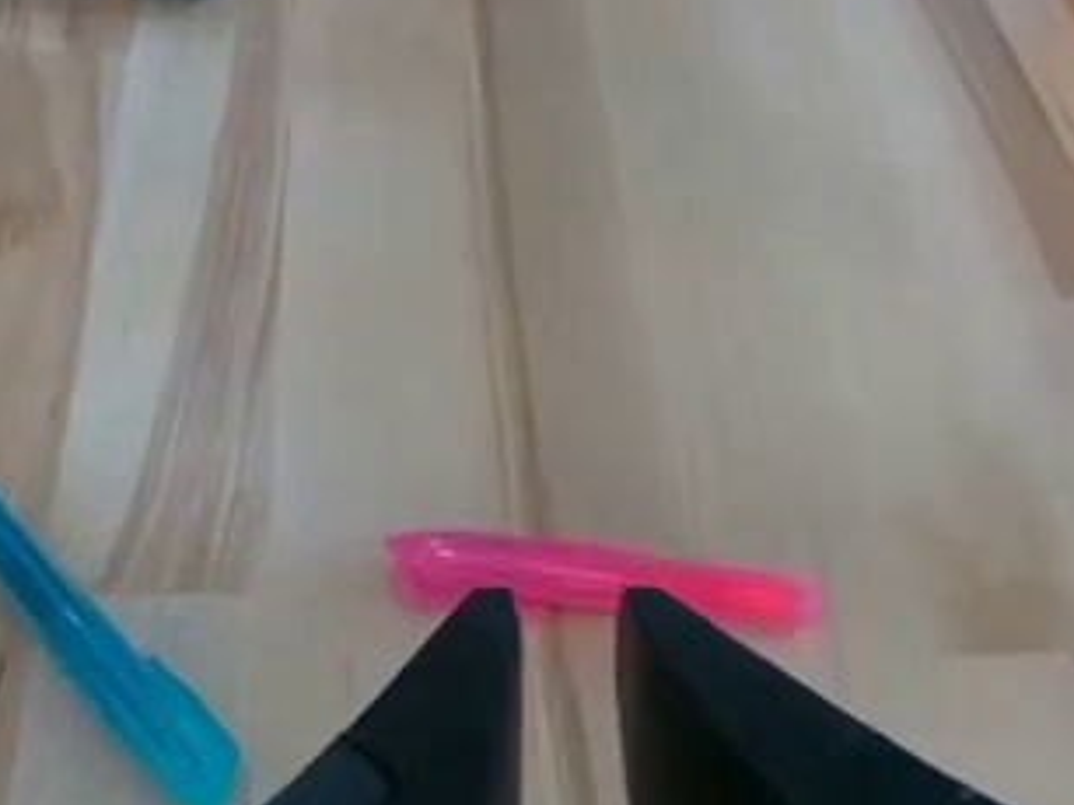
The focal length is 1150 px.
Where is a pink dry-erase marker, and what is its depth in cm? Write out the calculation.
Pixel: (561, 572)
Edge pixels: (392, 567), (818, 591)
Span in pixels = √((818 - 392)² + (591 - 567)²) = 427 px
Real span ≈ 8.7 cm
Distance = focal length × real span / span in pixels = 1150 × 8.7 / 427 = 23.4 cm
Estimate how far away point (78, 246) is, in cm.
26.9
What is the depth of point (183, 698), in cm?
20.5
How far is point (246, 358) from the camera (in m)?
0.255
